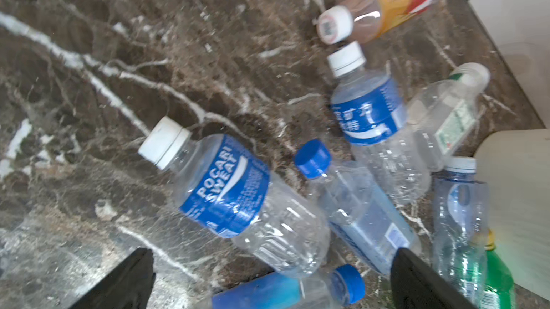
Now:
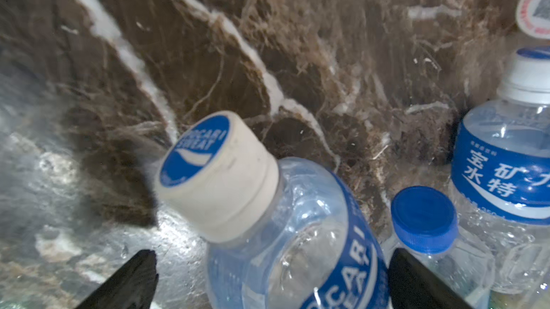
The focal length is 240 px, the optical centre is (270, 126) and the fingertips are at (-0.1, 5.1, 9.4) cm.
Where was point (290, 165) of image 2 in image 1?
[206, 137]
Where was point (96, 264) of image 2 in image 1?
[124, 221]
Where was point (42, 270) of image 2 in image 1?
[98, 226]
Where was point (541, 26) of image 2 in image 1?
[329, 38]
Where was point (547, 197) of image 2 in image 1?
[373, 119]
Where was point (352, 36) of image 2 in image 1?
[232, 74]
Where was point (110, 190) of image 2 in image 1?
[126, 176]
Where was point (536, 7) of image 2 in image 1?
[323, 31]
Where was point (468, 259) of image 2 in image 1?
[351, 177]
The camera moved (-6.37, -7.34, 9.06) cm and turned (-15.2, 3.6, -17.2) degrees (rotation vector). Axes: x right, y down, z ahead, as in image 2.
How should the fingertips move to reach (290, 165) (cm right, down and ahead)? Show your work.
In image 1: (206, 137)
Lens distortion: small
With the camera's turn undone = (206, 137) rotated by (15.2, -3.6, 17.2) degrees = (197, 50)
Parallax in y = 50 − 165 = -115 px
Pixels from centre = 50 − 126 = -76 px
Depth = (focal length × move down − pixels from centre × move ahead) ÷ parallax = (240 × (-7.34) − (-76) × 9.06) ÷ (-115) = (-1761.6 − (-688.56)) ÷ (-115) = -1073.04 ÷ (-115) = 9.3 cm
Right of the camera = (x − centre x) × depth ÷ focal length = (290 − 270) × 9.3 ÷ 240 = 0.8 cm
Down from the camera = (y − centre y) × depth ÷ focal length = (165 − 126) × 9.3 ÷ 240 = 1.5 cm
From the fingertips = (right, down, depth) − fingertips = (0.8, 1.5, 9.3) − (-0.1, 5.1, 9.4) = (0.9, -3.6, -0.1) cm
Would the fingertips close on that exact spot? no
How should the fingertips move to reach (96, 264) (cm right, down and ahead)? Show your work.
In image 1: (124, 221)
Lens distortion: small
With the camera's turn undone = (124, 221) rotated by (15.2, -3.6, 17.2) degrees = (97, 108)
Parallax in y = 108 − 264 = -156 px
Pixels from centre = 108 − 126 = -18 px
Depth = (focal length × move down − pixels from centre × move ahead) ÷ parallax = (240 × (-7.34) − (-18) × 9.06) ÷ (-156) = (-1761.6 − (-163.08)) ÷ (-156) = -1598.52 ÷ (-156) = 10.2 cm
Right of the camera ≈ -7.4 cm
Down from the camera ≈ 5.4 cm
From the fingertips = (right, down, depth) − fingertips = (-7.4, 5.4, 10.2) − (-0.1, 5.1, 9.4) = (-7.3, 0.3, 0.8) cm
Would the fingertips close on that exact spot? no
